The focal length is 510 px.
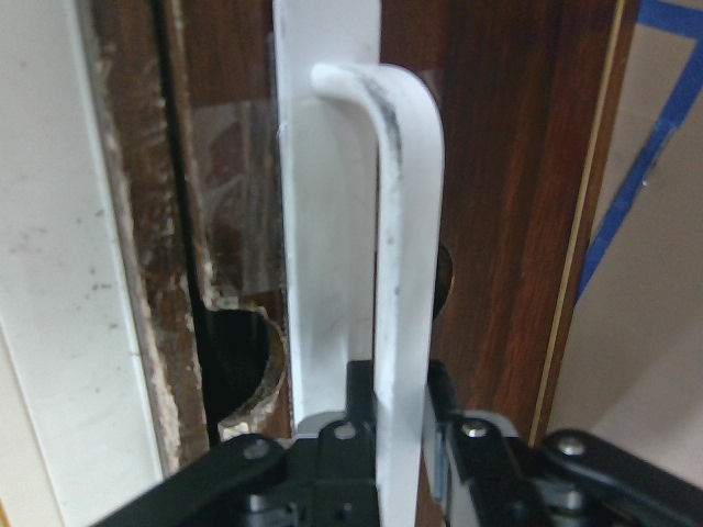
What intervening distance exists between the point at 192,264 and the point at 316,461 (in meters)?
0.057

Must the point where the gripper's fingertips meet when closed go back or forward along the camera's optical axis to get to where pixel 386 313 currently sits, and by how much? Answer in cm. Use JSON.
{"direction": "back", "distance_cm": 3.4}

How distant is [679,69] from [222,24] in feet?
0.590

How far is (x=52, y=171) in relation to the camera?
106mm

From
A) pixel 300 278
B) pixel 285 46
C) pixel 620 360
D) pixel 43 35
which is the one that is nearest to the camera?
pixel 43 35

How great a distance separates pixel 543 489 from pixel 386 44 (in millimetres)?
113

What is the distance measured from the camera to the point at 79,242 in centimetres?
11.4

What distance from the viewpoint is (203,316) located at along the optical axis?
13.6 centimetres

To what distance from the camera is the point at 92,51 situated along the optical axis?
99mm

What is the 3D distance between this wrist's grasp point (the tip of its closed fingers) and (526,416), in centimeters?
14.4

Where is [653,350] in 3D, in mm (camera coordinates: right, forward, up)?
(135, 236, -41)

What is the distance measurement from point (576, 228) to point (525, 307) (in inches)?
1.70

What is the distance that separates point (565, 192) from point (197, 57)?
16.5 cm

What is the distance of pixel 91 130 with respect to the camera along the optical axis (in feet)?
0.351

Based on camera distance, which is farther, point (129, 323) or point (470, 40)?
point (470, 40)

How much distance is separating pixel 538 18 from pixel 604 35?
4.3cm

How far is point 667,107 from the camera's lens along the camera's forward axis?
0.675 ft

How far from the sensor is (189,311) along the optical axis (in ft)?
0.422

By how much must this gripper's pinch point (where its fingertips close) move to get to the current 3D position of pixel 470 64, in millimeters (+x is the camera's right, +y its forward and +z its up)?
(23, 2, 101)

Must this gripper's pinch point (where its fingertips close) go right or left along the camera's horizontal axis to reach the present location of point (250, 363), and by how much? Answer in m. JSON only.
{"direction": "left", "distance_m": 0.044}

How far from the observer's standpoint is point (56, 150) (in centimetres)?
10.5

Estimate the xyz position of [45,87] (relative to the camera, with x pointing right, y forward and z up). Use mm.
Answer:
(-62, 100, 34)

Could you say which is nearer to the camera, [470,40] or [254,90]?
[254,90]

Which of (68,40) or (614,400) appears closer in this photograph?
(68,40)

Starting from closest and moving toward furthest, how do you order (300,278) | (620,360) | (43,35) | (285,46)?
1. (43,35)
2. (285,46)
3. (300,278)
4. (620,360)

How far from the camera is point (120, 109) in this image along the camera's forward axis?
0.340ft

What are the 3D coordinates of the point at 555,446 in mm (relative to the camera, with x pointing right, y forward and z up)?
(40, 106, -38)
